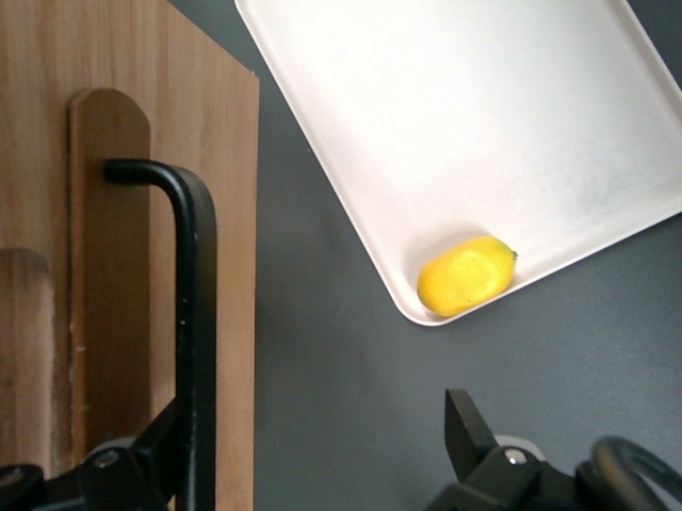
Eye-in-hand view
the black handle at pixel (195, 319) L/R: Left
